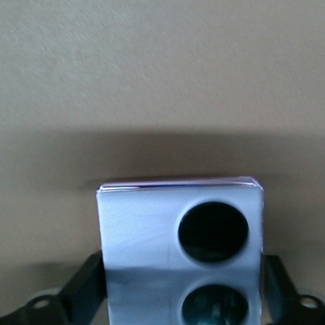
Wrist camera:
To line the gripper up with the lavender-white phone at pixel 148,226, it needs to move 1.4 cm to the left.
